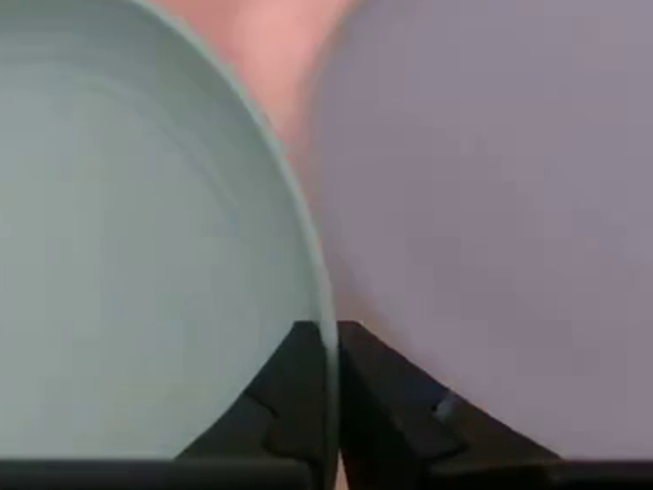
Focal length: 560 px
Find the real distance, not the image one, between the spot at 456,146 and the spot at 588,373.
It's about 99 millimetres.
Find the real distance, not the image one, between the spot at 246,272 and the spot at 239,319.
It's about 11 millimetres.
Find the real distance, not the image one, between the spot at 42,229 and the spot at 354,189.
It's about 122 millimetres.
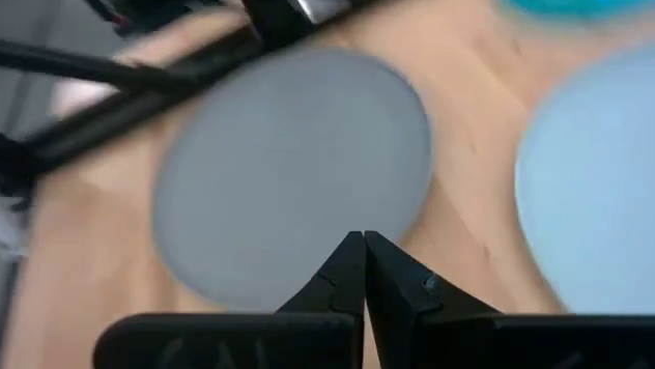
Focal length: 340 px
Find the real distance, not the image one, between the spot at 548,104 and the spot at 83,335.
It's about 421 millimetres.
Find the real distance, not the image one, between the spot at 628,84 and the spot at 74,137.
It's about 545 millimetres.
Find the real distance, not the image one, between the spot at 162,254 and the spot at 303,68.
It's about 231 millimetres.
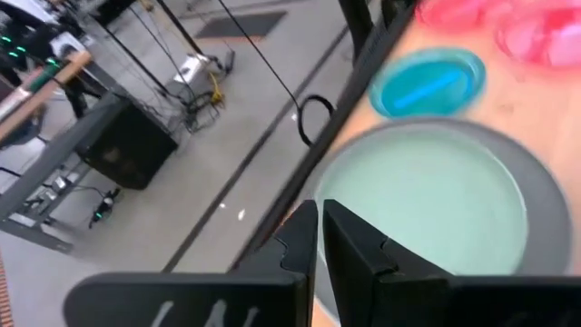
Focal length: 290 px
Find the real distance, not the image one, between the spot at 236,149 and the spot at 436,162.
It's about 1777 millimetres.
Find the real distance, not the image one, between the spot at 178,196 and the spot at 292,30.
It's about 1784 millimetres.
Find the real distance, not the image one, between the spot at 250,19 and the spot at 425,204.
It's about 3446 millimetres.
